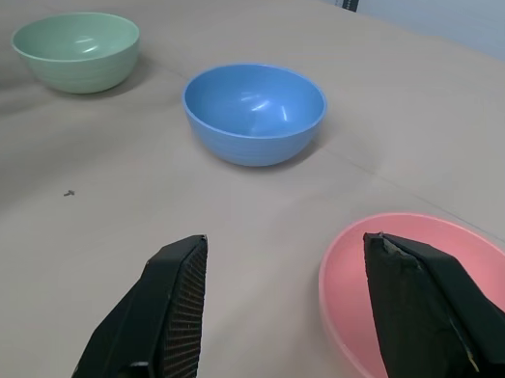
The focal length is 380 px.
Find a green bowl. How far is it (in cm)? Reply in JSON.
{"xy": [75, 51], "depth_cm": 45.6}
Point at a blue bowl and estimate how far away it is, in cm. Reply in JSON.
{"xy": [255, 114], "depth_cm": 40.1}
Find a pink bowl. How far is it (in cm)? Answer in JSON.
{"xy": [500, 278], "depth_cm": 24.9}
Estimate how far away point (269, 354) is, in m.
0.241
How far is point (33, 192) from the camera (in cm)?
32.2
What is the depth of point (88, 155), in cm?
35.7
